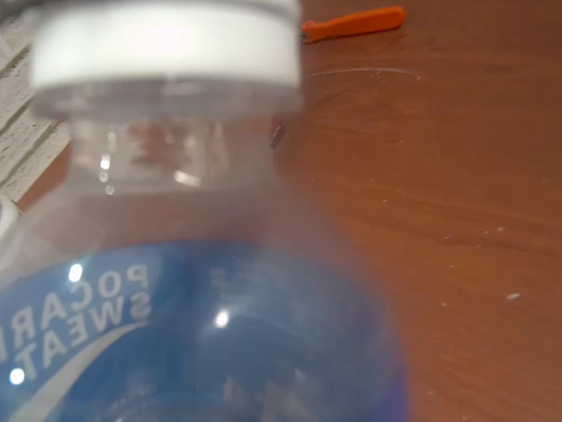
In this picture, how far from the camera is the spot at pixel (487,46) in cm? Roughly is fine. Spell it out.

Forty centimetres

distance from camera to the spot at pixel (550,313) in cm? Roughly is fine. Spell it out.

Twenty-four centimetres

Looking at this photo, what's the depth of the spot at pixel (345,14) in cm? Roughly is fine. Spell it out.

Fifty centimetres

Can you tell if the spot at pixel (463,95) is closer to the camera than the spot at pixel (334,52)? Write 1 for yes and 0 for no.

1

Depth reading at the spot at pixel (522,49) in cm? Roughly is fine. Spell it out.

Thirty-eight centimetres

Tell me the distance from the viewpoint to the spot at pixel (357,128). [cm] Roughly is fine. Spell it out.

Thirty-seven centimetres

